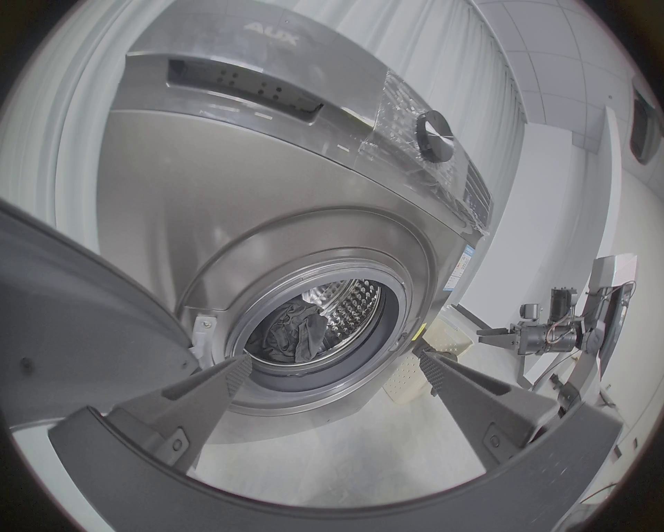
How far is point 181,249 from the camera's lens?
0.123 m

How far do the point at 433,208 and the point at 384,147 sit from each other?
0.119m

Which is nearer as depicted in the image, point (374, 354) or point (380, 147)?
point (380, 147)

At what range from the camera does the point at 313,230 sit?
17.5 centimetres

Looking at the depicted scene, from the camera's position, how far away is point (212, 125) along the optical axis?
91mm

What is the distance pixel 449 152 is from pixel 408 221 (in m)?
0.101

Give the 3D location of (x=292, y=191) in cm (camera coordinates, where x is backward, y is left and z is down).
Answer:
(-14.1, 3.3, -6.1)

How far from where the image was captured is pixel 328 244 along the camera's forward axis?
0.191 metres

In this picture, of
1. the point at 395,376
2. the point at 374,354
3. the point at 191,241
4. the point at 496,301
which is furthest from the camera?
the point at 496,301

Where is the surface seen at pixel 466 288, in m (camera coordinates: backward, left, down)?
(-1.975, -1.734, 0.298)

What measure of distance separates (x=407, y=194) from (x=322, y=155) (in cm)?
10.9

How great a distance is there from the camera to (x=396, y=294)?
11.24 inches

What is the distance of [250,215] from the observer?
13.7cm

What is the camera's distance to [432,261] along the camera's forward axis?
0.933 feet

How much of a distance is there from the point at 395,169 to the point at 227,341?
0.272 metres

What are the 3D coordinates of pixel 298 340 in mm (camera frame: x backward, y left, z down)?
(-423, 83, 187)

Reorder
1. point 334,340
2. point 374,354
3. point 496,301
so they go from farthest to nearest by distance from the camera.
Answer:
1. point 496,301
2. point 334,340
3. point 374,354

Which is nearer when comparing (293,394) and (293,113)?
(293,113)

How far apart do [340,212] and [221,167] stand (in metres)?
0.112

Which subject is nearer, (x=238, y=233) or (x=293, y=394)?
(x=238, y=233)

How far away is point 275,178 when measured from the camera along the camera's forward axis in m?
0.130

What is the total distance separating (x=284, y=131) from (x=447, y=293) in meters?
0.441

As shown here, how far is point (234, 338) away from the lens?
0.191 metres
